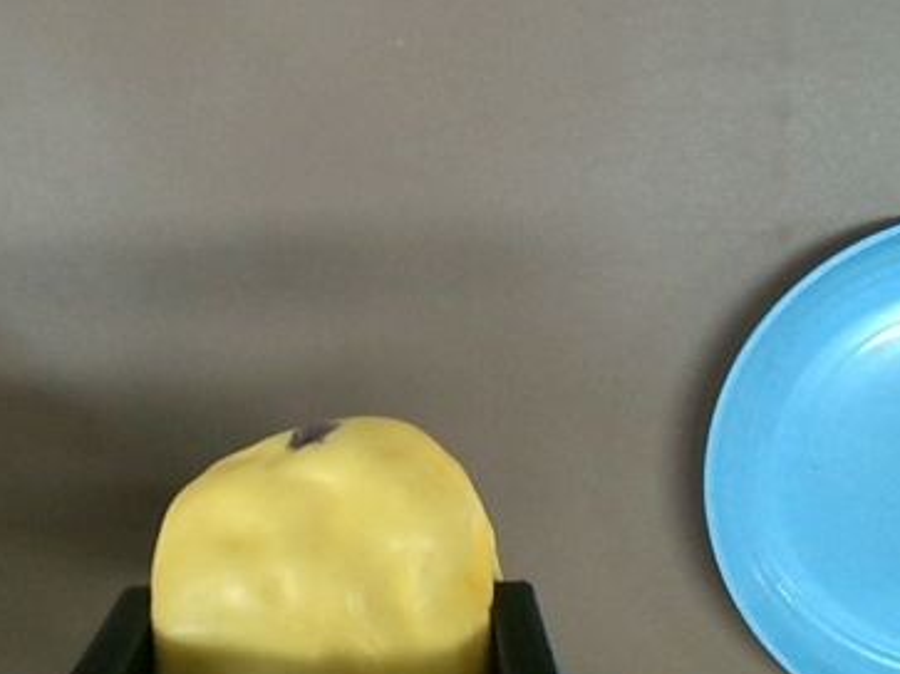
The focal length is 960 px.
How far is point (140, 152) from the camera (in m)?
0.40
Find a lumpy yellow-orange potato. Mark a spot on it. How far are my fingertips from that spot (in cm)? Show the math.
Where the fingertips would meet: at (326, 628), depth ≈ 16.4 cm
Lumpy yellow-orange potato: at (326, 566), depth ≈ 13.2 cm
Forward = object depth - fingertip depth = 13.2 - 16.4 = -3.2 cm
Right of the fingertips ≈ 0.2 cm
Down from the fingertips ≈ -2.0 cm
Total distance = √(forward² + right² + down²) = √((-3.2)² + 0.2² + (-2.0)²) = 3.8 cm
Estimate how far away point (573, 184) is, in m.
0.38
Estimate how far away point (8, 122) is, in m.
0.41
